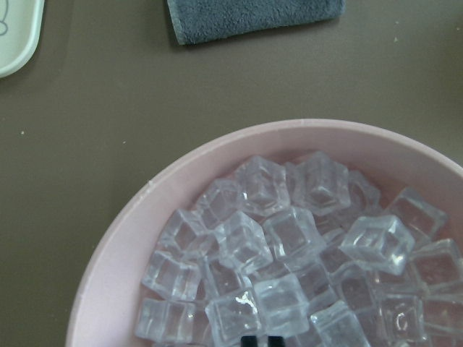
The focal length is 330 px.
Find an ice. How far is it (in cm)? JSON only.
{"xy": [378, 242], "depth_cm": 16.5}
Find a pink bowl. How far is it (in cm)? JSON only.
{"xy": [396, 162], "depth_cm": 14.8}
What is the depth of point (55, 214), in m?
0.24
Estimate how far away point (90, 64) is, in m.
0.25
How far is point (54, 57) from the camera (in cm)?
24.8
